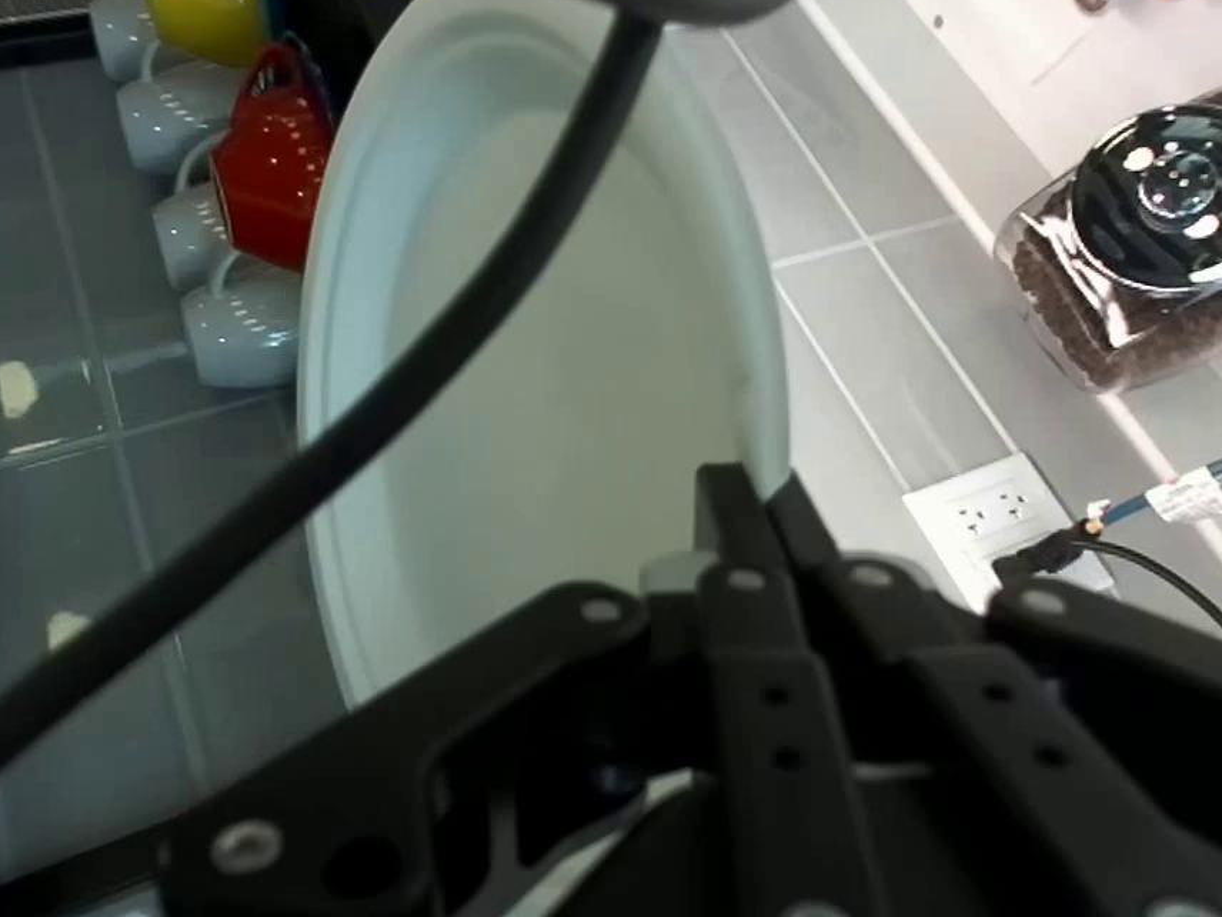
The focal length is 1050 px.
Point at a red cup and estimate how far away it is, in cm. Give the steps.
Location: (270, 157)
Opposite edges: (248, 253), (294, 49)
Apparent size = √((294 - 248)² + (253 - 49)²) = 209 px
Real size ≈ 10.4 cm
Distance = focal length × real size / apparent size = 1050 × 10.4 / 209 = 52.2 cm
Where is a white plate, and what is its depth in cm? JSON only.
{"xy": [524, 497], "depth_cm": 23.9}
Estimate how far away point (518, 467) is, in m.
0.239
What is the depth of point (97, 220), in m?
0.805
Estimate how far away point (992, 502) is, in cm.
78.1
